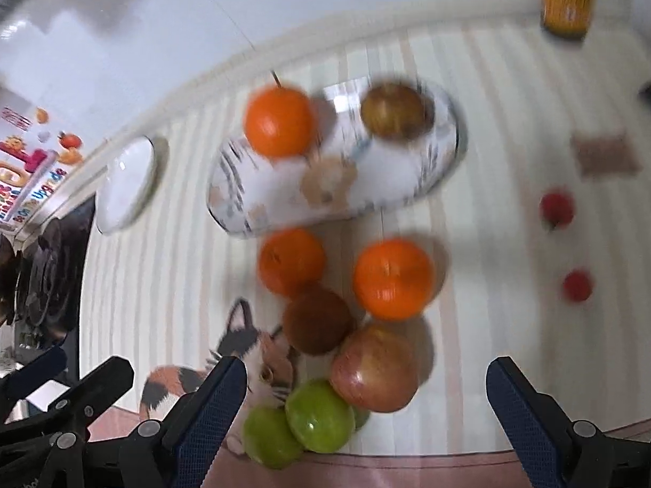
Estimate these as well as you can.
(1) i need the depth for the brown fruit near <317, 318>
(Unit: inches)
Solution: approximately 9.8 in
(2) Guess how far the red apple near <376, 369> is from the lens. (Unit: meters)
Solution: approximately 0.212 m
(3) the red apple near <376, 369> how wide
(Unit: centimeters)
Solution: approximately 6.2 cm
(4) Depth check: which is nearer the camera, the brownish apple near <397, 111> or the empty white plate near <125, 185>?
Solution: the brownish apple
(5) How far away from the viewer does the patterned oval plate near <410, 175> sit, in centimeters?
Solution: approximately 29.1 cm
